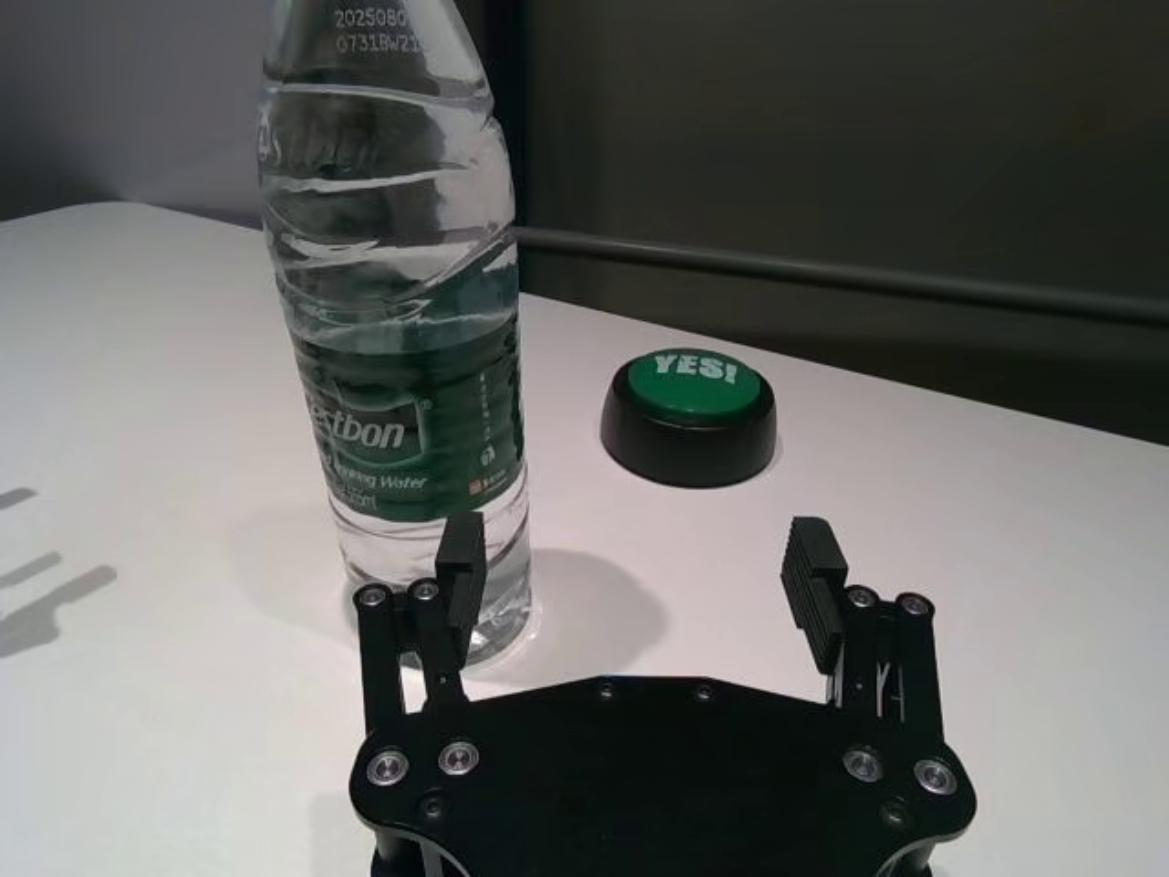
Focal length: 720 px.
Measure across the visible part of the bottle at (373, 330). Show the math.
Physical span: about 5.4 cm
Endpoints: (290, 336), (516, 321)
Span in the image = sqrt((516 - 290)^2 + (336 - 321)^2) = 226 px
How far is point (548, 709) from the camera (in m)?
0.11
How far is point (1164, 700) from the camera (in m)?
0.23
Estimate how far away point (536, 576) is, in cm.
27.6
